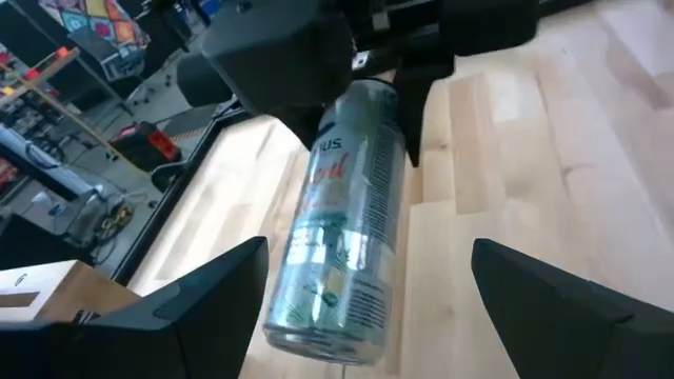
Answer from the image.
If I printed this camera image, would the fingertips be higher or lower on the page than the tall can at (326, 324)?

higher

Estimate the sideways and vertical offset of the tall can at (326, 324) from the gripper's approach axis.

left: 1.5 cm, down: 4.0 cm

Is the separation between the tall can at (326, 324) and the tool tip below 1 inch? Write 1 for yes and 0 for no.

0

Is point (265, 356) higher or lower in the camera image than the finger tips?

lower

